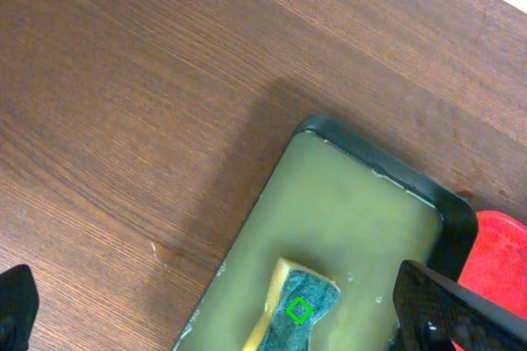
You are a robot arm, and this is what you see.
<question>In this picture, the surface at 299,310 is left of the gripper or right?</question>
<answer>right</answer>
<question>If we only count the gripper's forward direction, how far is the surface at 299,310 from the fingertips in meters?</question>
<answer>0.145 m</answer>
